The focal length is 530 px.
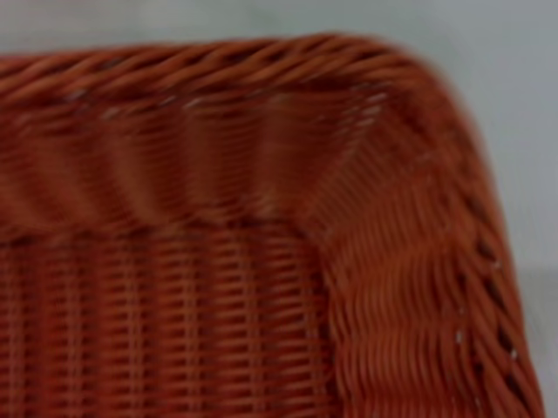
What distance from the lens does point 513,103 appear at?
27.8 centimetres

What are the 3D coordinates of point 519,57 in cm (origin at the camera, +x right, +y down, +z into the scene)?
(12.5, -8.2, 28.6)

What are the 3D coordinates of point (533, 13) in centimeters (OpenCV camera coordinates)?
(13.7, -10.9, 29.4)

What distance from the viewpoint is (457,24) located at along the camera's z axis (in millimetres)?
283

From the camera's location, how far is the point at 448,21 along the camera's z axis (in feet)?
0.925

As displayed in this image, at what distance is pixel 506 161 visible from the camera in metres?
0.269

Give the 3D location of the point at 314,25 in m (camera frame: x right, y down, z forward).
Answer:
(0.015, -0.092, 0.265)

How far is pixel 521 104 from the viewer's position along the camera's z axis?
279mm

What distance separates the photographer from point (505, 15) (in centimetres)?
29.0

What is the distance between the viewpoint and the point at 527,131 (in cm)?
27.6

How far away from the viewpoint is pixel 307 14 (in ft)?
0.872

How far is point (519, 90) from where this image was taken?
0.281 meters
